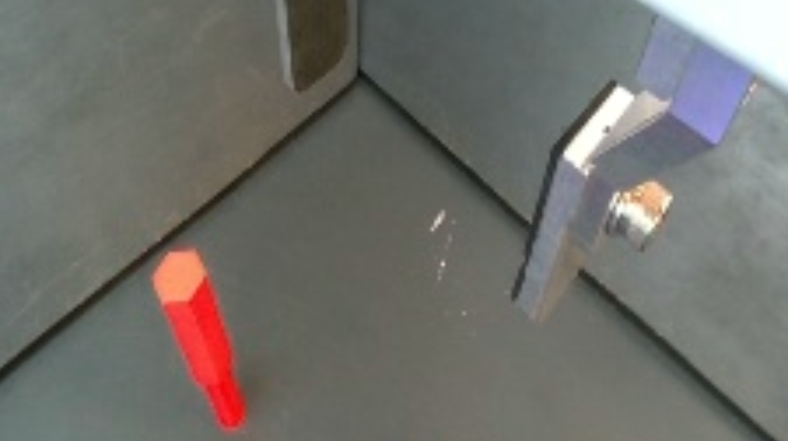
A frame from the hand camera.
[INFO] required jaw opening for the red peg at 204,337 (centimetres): 1.9
